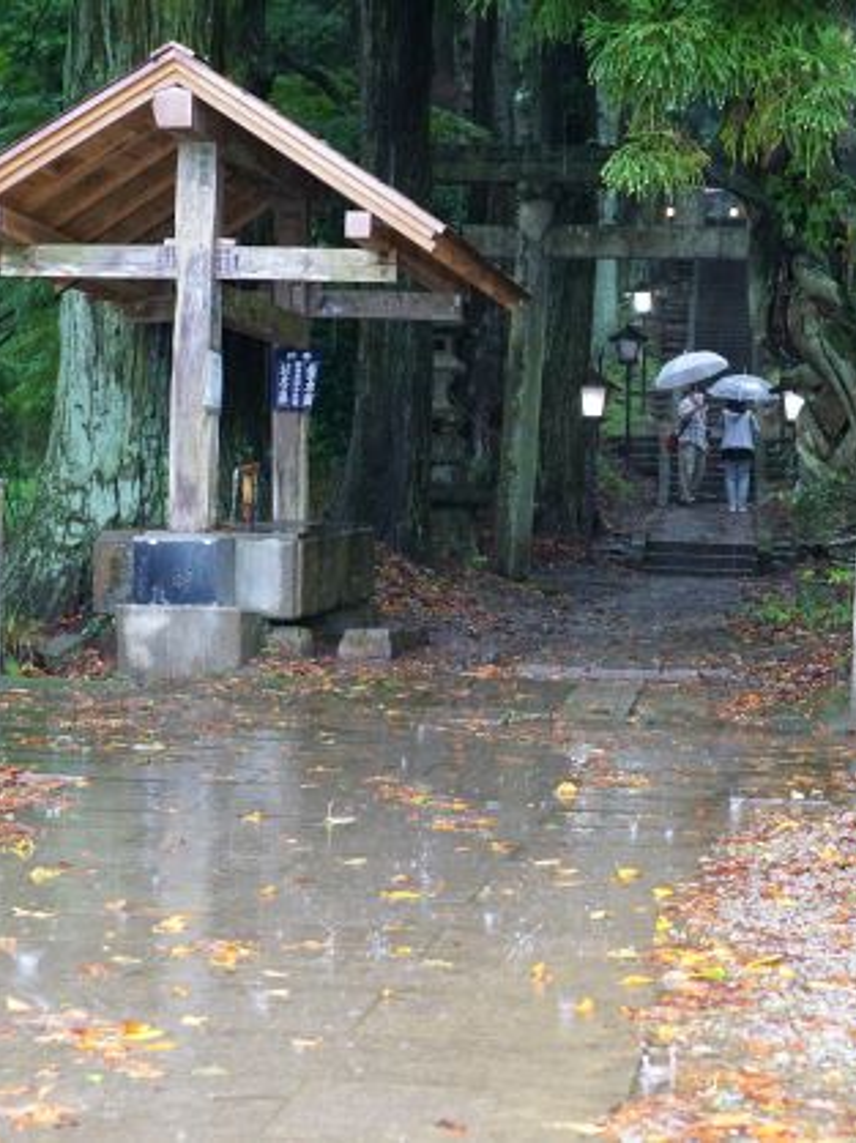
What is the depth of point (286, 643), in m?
14.95
